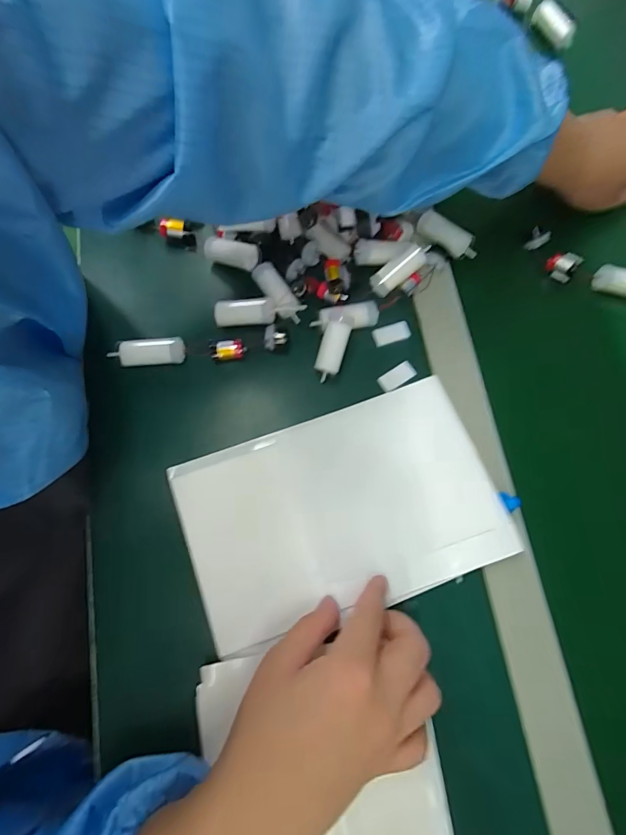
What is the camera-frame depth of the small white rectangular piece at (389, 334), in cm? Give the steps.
Opposite edges: (373, 339), (409, 328)
Actual span across the view ~ 3.4 cm
Span in pixels = sqrt((409 - 373)**2 + (339 - 328)**2) = 38 px
Focal length ~ 420 px
Depth = focal length * actual span / span in pixels = 420 * 3.4 / 38 = 37.6 cm
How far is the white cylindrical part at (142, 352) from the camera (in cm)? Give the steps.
Opposite edges: (107, 355), (186, 350)
Actual span across the view ~ 6.6 cm
Span in pixels = sqrt((186 - 107)**2 + (355 - 350)**2) = 79 px
Depth = focal length * actual span / span in pixels = 420 * 6.6 / 79 = 35.1 cm
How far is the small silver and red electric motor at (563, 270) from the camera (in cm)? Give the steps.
Opposite edges: (571, 252), (552, 279)
Actual span across the view ~ 3.1 cm
Span in pixels = sqrt((571 - 552)**2 + (279 - 252)**2) = 33 px
Depth = focal length * actual span / span in pixels = 420 * 3.1 / 33 = 39.5 cm
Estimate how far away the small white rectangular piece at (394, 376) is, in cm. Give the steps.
Opposite edges: (381, 388), (413, 367)
Actual span across the view ~ 3.3 cm
Span in pixels = sqrt((413 - 381)**2 + (388 - 367)**2) = 38 px
Depth = focal length * actual span / span in pixels = 420 * 3.3 / 38 = 36.5 cm
